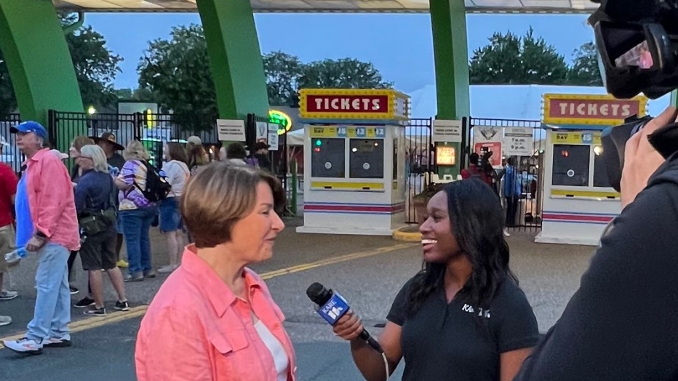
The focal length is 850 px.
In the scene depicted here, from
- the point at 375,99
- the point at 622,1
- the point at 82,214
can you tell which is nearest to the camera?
the point at 622,1

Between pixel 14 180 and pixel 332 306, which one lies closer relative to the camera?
pixel 332 306

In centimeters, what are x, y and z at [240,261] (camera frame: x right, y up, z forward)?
(-29, -22, 264)

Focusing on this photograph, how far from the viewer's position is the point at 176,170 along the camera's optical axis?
469 inches

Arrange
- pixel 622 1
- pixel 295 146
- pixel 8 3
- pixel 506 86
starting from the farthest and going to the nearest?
pixel 506 86 → pixel 295 146 → pixel 8 3 → pixel 622 1

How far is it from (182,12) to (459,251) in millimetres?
22430

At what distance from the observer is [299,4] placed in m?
21.5

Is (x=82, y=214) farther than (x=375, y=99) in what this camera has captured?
No

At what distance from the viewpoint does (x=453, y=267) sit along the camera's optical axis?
270 cm

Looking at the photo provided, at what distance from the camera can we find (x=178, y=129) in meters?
30.8

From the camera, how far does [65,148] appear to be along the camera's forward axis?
2114 cm

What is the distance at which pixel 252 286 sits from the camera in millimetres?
2738

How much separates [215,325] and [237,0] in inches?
718

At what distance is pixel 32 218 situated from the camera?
7652 mm

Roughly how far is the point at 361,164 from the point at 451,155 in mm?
2680

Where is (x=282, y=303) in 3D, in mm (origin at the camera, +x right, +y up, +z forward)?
(-583, -1208, 9194)

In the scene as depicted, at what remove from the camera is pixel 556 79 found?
2458 inches

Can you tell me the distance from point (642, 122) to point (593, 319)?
1.65 feet

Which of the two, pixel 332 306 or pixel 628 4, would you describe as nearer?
pixel 628 4

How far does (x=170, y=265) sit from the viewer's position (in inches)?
474

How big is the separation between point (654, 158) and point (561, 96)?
1458 centimetres

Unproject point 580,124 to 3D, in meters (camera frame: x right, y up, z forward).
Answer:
(4.38, 1.22, 15.13)

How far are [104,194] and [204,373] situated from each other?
23.8 ft
